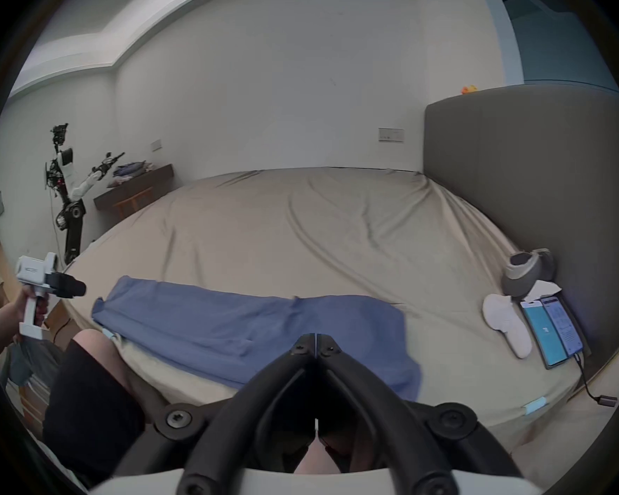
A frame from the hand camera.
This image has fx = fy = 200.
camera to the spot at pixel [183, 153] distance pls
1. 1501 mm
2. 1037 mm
1
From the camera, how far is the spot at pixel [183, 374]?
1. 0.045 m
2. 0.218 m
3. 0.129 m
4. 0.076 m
2
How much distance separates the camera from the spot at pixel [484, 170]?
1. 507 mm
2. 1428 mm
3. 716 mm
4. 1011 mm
1
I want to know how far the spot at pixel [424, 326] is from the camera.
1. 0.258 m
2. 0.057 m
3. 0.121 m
1
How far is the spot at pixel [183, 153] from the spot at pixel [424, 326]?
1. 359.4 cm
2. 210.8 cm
2
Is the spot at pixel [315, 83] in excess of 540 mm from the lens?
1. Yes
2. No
1
